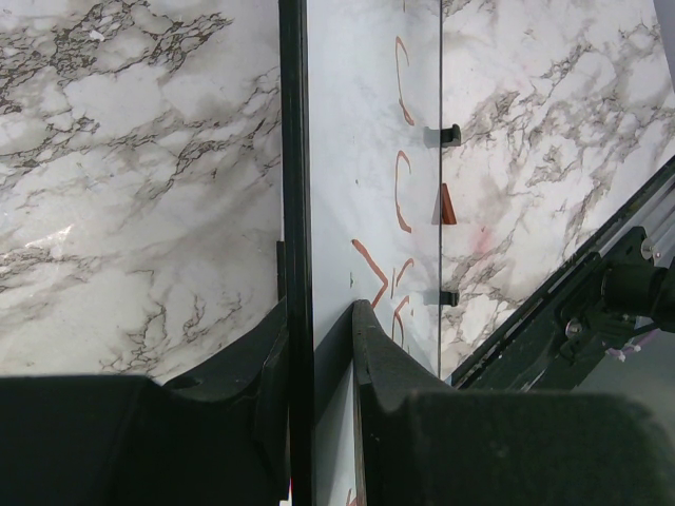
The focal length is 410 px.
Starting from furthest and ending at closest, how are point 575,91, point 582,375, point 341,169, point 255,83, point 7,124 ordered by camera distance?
point 582,375, point 575,91, point 255,83, point 7,124, point 341,169

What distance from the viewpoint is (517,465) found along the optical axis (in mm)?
31

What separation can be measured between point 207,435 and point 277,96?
309 millimetres

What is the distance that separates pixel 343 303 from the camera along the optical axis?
13.4 centimetres

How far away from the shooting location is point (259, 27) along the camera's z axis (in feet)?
1.02

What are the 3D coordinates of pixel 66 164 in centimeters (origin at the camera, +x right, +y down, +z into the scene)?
(-17.6, -6.0, 26.3)

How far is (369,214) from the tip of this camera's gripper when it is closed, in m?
0.04

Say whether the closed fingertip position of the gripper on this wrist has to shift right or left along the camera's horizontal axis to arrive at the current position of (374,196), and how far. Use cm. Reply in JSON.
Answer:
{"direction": "right", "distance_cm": 2.1}

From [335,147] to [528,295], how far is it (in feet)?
1.36

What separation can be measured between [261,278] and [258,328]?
0.714ft

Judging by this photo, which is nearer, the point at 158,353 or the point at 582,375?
the point at 158,353

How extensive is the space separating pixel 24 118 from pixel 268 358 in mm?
264

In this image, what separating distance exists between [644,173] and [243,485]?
67.8 centimetres

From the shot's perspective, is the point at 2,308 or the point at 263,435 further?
the point at 2,308

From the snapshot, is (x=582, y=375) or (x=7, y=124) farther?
(x=582, y=375)

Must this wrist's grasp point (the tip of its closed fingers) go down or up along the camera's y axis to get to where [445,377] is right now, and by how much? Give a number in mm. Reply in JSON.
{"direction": "down", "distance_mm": 105}

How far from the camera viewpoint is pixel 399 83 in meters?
0.21

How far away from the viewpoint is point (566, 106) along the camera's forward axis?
0.48 metres

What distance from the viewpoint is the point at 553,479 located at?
30mm

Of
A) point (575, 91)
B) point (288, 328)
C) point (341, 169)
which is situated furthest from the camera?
point (575, 91)

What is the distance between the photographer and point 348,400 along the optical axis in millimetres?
138

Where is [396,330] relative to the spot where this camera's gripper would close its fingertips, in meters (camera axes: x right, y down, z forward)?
(0.034, 0.018, 0.058)

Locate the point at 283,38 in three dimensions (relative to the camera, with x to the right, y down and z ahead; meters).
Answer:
(-0.014, -0.054, 0.101)

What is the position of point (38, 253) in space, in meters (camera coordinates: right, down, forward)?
(-0.192, -0.003, 0.259)

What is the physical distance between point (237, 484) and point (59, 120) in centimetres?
27.8

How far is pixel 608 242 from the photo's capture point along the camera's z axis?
1.756 ft

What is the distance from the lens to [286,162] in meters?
0.10
